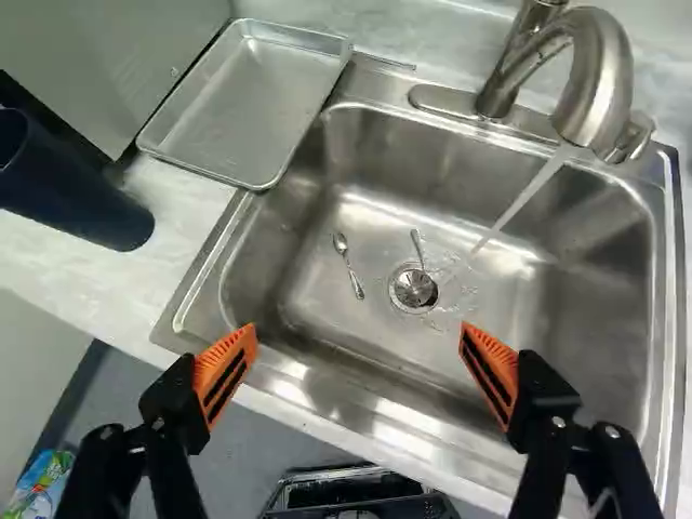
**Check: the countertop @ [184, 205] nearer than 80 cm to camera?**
Yes.

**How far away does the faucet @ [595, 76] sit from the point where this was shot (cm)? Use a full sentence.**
The range from the camera to the faucet @ [595, 76] is 17.9 cm.

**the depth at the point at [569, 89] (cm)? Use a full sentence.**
From the lens, the point at [569, 89] is about 19.3 cm away.

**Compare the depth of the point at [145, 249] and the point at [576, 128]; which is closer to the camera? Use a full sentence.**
Depth-wise, of the point at [145, 249] and the point at [576, 128], the nearer is the point at [576, 128].

